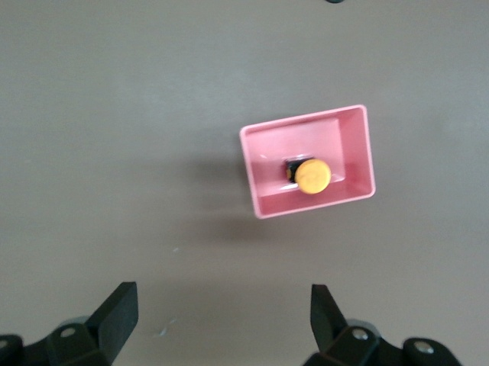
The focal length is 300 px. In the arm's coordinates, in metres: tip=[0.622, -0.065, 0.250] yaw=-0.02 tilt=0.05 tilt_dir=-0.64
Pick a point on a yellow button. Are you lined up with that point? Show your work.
Yellow button: pixel (313, 173)
Going straight down, the gripper lands at: (229, 200)
Error right in the picture ≈ 0.095 m
Error up in the picture ≈ 0.045 m
Picture right, in the arm's axes = (cos(yaw), sin(yaw)) = (cos(-0.02), sin(-0.02)) = (1.000, -0.020)
Picture up, in the arm's axes = (-sin(yaw), cos(yaw)) = (0.020, 1.000)
Move = error right × picture right + error up × picture up = 0.095 × (1.000, -0.020) + 0.045 × (0.020, 1.000) = (0.096, 0.043) m
Goal = tip + move = (0.622, -0.065) + (0.096, 0.043) = (0.718, -0.022) m
Distance to move = √(0.096² + 0.043²) = 0.105 m
Lined up (within 0.02 m)? 0.105 ≥ 0.02, so no
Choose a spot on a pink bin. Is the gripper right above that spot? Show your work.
Pink bin: pixel (333, 136)
Going straight down, the gripper lands at: (229, 200)
Error right in the picture ≈ 0.144 m
Error up in the picture ≈ 0.086 m
Picture right, in the arm's axes = (cos(yaw), sin(yaw)) = (cos(-0.02), sin(-0.02)) = (1.000, -0.020)
Picture up, in the arm's axes = (-sin(yaw), cos(yaw)) = (0.020, 1.000)
Move = error right × picture right + error up × picture up = 0.144 × (1.000, -0.020) + 0.086 × (0.020, 1.000) = (0.146, 0.083) m
Goal = tip + move = (0.622, -0.065) + (0.146, 0.083) = (0.768, 0.018) m
Distance to move = √(0.146² + 0.083²) = 0.168 m
Lined up (within 0.02 m)? 0.168 ≥ 0.02, so no
